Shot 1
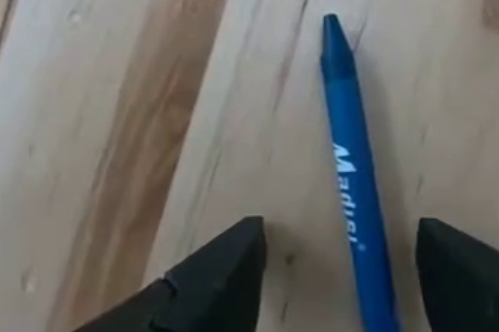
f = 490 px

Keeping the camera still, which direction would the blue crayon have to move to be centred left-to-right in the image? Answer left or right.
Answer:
left
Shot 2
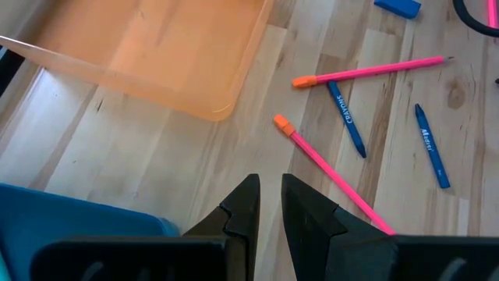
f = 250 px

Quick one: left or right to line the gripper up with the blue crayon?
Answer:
right
